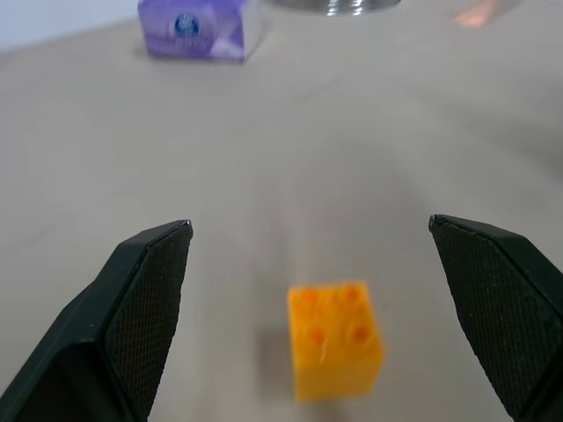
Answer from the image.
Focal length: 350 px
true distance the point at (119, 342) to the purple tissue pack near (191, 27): 390 millimeters
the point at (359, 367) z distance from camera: 125 millimeters
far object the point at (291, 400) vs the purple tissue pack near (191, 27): the purple tissue pack near (191, 27)
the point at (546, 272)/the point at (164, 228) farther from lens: the point at (164, 228)
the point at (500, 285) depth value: 70 millimeters
